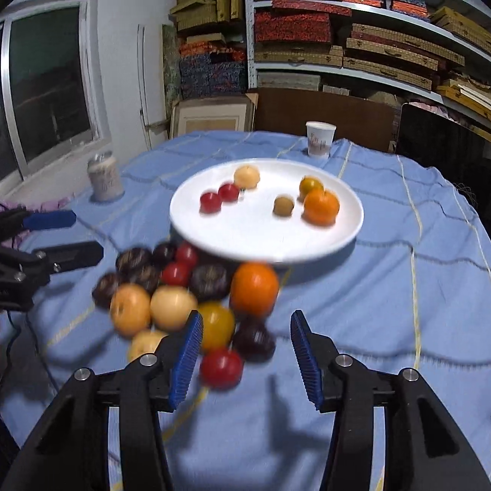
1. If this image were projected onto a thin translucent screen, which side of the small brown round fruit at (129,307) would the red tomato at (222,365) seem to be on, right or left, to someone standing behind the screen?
Left.
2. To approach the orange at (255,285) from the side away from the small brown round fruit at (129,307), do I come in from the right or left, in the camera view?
Right.
